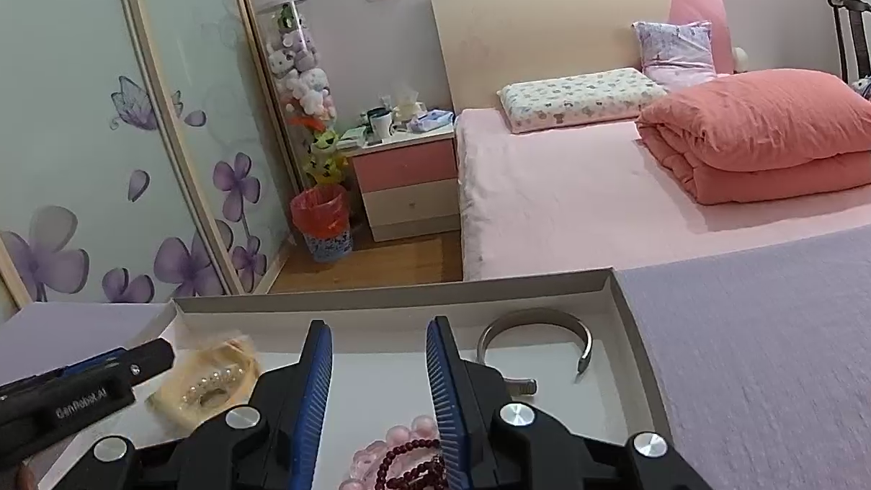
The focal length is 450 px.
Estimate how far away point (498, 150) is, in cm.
145.6
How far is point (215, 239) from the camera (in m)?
1.55
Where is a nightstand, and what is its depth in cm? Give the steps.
Location: (406, 176)
Endpoints: (397, 130), (414, 236)
Apparent span = √((414 − 397)² + (236 − 130)²) = 107 px
Physical span ≈ 46.7 cm
Distance from the camera = focal length × physical span / apparent span = 450 × 46.7 / 107 = 196.4 cm
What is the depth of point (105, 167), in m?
1.10
